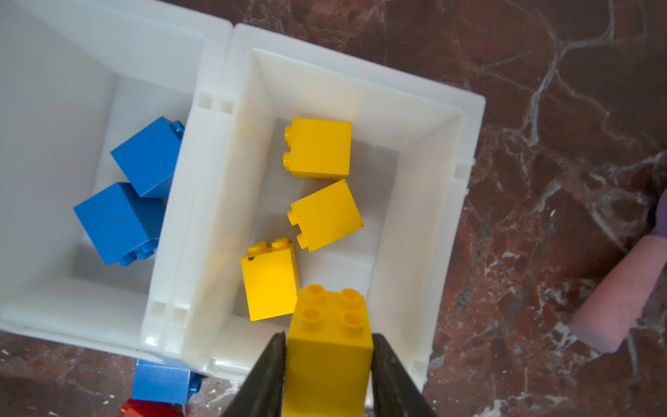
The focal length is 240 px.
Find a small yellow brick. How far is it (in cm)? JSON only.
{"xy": [269, 264], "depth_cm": 14.9}
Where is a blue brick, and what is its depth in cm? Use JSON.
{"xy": [147, 155], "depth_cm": 14.6}
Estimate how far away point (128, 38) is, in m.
0.119
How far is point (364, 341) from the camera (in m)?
0.083
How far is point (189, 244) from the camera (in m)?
0.104
